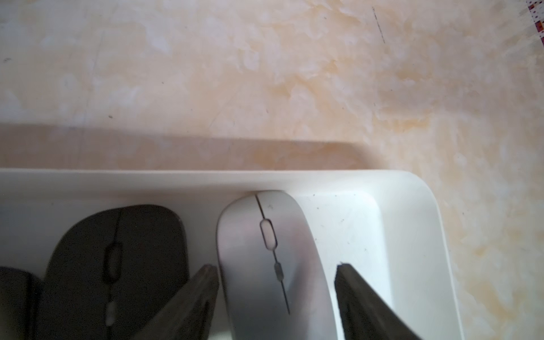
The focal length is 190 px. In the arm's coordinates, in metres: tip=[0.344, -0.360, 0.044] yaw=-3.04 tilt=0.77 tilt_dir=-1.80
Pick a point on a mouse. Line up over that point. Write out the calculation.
Mouse: at (278, 301)
Going straight down, the gripper lands at: (269, 271)
Error right in the image ≈ 0.005 m
Error up in the image ≈ -0.014 m
Image right, in the arm's axes = (cos(yaw), sin(yaw)) = (cos(-3.04), sin(-3.04)) = (-0.995, -0.101)
Image up, in the arm's axes = (-sin(yaw), cos(yaw)) = (0.101, -0.995)
Move = error right × image right + error up × image up = 0.005 × (-0.995, -0.101) + (-0.014) × (0.101, -0.995) = (-0.006, 0.013) m
Goal = tip + move = (0.344, -0.360) + (-0.006, 0.013) = (0.338, -0.347) m
Distance to move = √((-0.006)² + 0.013²) = 0.014 m
Lined up to begin with (within 0.02 m)? 0.014 < 0.02, so yes
